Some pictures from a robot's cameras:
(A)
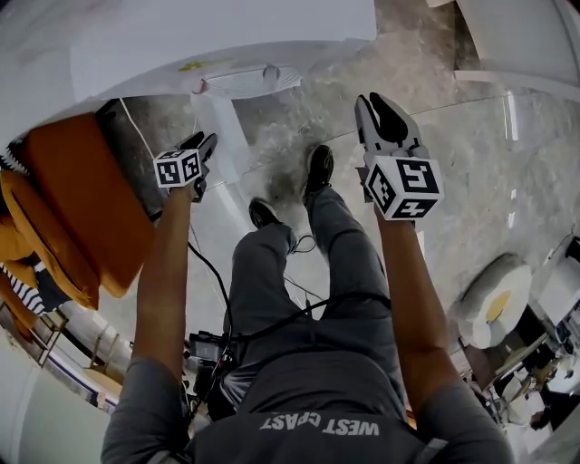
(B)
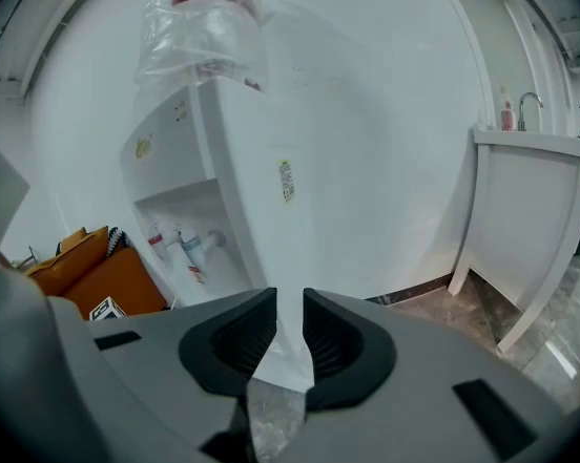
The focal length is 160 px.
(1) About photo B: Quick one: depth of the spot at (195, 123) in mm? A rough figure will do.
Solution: 124
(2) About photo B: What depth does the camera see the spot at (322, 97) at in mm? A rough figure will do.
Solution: 348
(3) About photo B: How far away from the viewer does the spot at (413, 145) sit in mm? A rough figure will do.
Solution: 381
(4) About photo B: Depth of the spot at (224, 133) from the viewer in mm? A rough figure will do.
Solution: 125
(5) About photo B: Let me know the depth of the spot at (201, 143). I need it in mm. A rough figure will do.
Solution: 132
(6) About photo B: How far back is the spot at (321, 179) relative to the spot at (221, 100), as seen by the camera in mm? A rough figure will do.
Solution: 336
